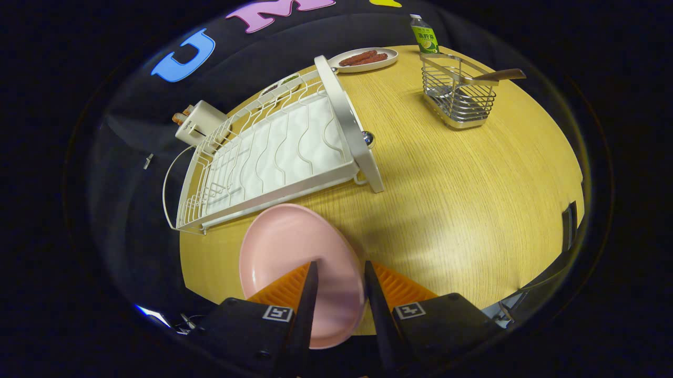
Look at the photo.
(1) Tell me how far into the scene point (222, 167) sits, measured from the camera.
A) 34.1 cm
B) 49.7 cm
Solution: A)
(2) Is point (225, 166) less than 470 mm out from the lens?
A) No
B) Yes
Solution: B)
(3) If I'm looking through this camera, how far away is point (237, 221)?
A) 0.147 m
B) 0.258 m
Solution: B)
